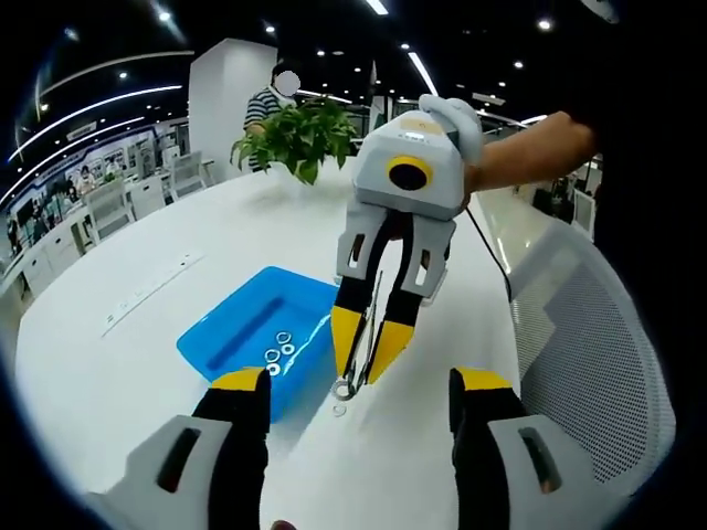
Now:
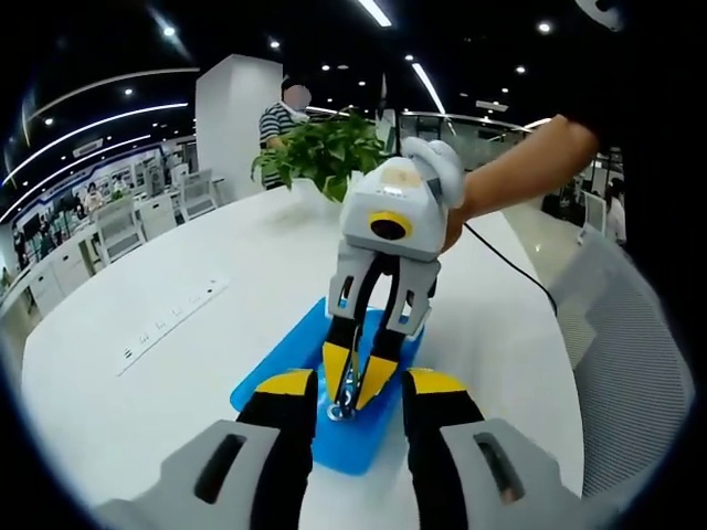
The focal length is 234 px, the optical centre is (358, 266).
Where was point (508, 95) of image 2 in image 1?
[505, 89]
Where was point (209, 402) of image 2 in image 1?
[170, 353]
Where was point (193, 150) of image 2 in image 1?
[186, 132]
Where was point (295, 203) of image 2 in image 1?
[273, 185]
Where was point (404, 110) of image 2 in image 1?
[400, 98]
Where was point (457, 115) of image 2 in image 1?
hidden
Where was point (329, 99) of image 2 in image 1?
[324, 84]
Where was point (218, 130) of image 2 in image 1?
[210, 113]
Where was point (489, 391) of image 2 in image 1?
[415, 364]
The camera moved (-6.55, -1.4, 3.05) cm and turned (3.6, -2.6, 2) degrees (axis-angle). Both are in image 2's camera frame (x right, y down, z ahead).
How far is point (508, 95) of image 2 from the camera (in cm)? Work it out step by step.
In image 1: (505, 89)
Lens distortion: too large to triangulate
Depth by eye ≈ 323.2 cm
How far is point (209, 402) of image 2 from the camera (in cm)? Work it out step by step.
In image 1: (170, 353)
Lens distortion: too large to triangulate
Depth by eye ≈ 18.3 cm
